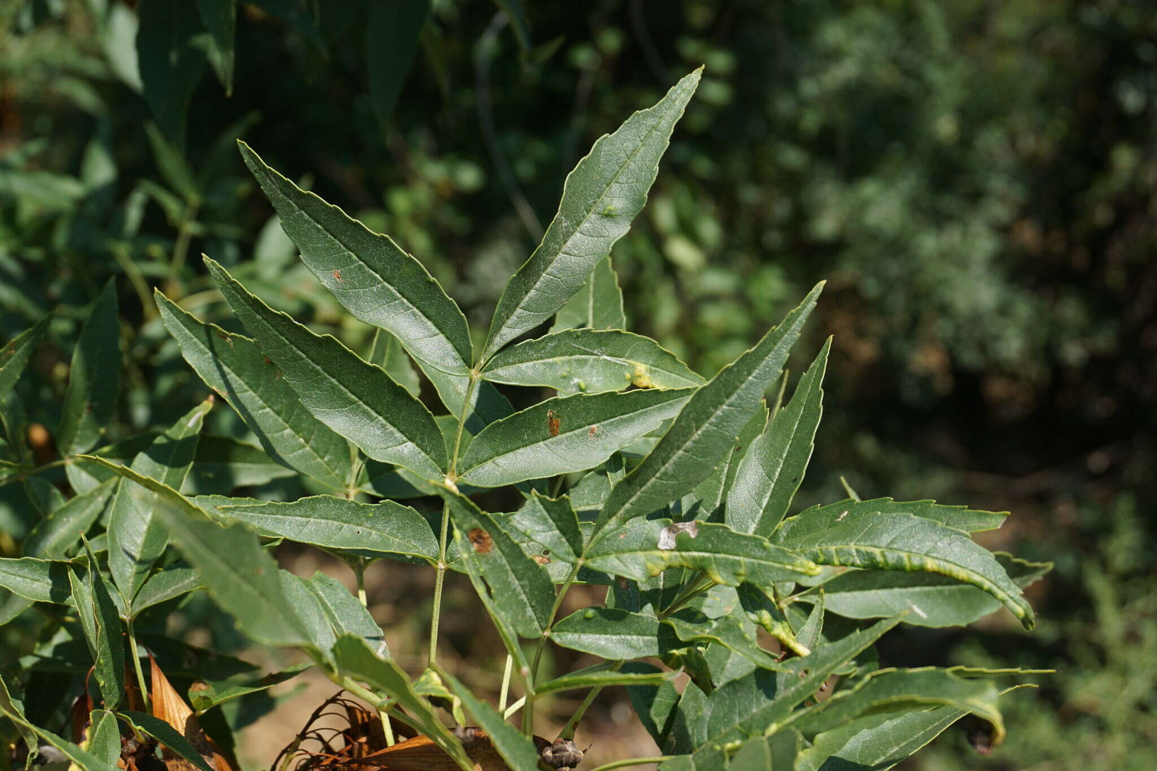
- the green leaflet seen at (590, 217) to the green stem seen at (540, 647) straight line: 7.3 cm
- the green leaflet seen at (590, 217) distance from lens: 19.0 cm
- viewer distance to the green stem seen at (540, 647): 17.9 cm
